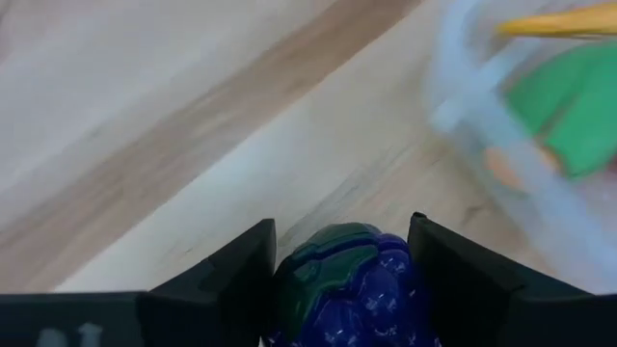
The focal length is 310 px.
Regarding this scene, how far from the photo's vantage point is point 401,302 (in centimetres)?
7.6

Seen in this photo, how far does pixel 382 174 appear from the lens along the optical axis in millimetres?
152

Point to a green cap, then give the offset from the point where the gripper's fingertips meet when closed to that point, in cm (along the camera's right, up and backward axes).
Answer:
[569, 106], offset (8.9, 4.6, -1.0)

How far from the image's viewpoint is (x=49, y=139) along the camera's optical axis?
131 mm

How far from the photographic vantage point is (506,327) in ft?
0.194

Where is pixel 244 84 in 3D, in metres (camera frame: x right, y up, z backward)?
(-0.032, 0.044, -0.147)

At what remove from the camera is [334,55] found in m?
0.156

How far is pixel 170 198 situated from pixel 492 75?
0.574ft

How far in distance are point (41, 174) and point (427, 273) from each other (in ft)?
0.505

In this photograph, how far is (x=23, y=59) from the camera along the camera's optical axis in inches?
5.25

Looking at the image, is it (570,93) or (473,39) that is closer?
(570,93)

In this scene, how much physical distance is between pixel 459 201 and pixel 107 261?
6.41 inches

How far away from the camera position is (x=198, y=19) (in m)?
0.147

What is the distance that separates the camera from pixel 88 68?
13.7cm

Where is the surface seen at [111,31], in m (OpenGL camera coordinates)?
(-0.091, 0.066, -0.141)

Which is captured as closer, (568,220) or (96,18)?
(96,18)

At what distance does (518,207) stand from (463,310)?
0.114 meters

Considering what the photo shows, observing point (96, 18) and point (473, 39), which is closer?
point (96, 18)
